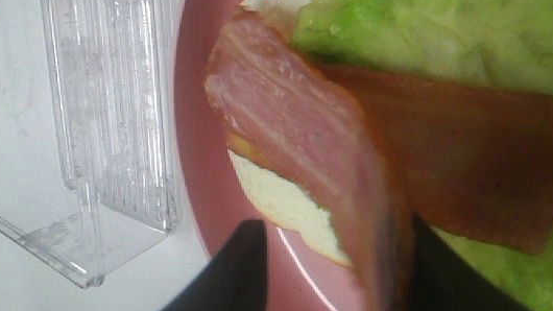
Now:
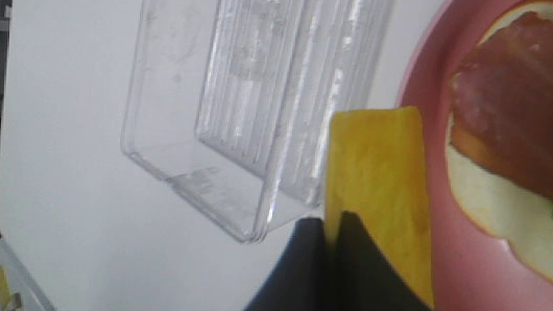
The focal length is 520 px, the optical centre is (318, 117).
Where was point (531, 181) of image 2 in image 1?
[284, 169]
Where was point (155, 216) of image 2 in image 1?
[56, 271]
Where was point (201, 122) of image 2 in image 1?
[62, 170]
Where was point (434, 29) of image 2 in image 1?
[179, 40]
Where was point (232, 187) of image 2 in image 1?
[87, 231]
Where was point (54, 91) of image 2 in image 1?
out of view
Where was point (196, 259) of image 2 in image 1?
[97, 305]
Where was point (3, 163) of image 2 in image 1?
out of view
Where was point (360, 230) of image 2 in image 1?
on the gripper
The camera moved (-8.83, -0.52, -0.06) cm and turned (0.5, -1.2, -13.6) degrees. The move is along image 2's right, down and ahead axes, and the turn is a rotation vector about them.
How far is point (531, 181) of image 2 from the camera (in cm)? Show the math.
Same point in image 1: (284, 169)
Lens distortion: small
With the camera's turn undone = (284, 169) rotated by (-0.5, 1.2, 13.6) degrees = (283, 165)
Parallax in x = 283 − 531 = -248 px
Pixels from centre = 283 − 318 = -35 px
Depth = (focal length × move right − pixels from centre × move ahead) ÷ parallax = (520 × (-8.83) − (-35) × (-0.06)) ÷ (-248) = (-4591.6 − 2.1) ÷ (-248) = -4593.7 ÷ (-248) = 18.5 cm
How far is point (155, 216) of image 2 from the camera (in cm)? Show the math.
Same point in image 1: (56, 271)
Lens distortion: small
With the camera's turn undone = (56, 271) rotated by (-0.5, 1.2, 13.6) degrees = (40, 210)
Parallax in x = 40 − 155 = -115 px
Pixels from centre = 40 − 318 = -278 px
Depth = (focal length × move right − pixels from centre × move ahead) ÷ parallax = (520 × (-8.83) − (-278) × (-0.06)) ÷ (-115) = (-4591.6 − 16.68) ÷ (-115) = -4608.28 ÷ (-115) = 40.1 cm
